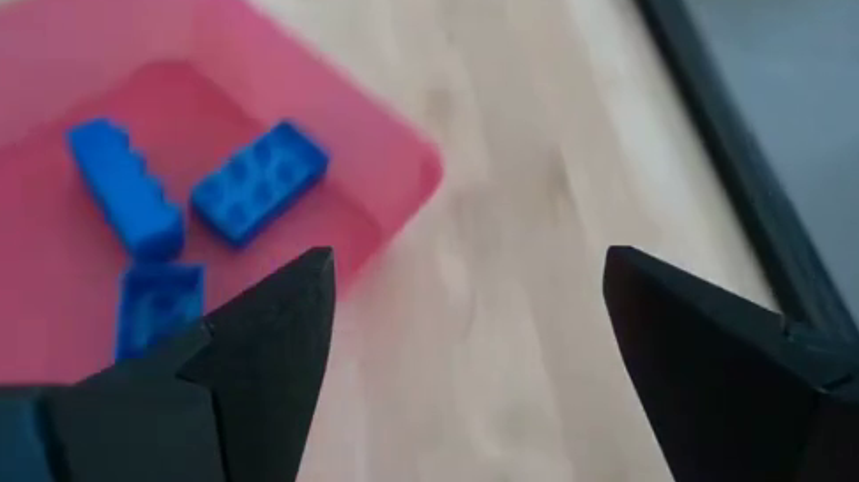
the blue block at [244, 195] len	62 mm
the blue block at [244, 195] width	36 mm
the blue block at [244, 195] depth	264 mm
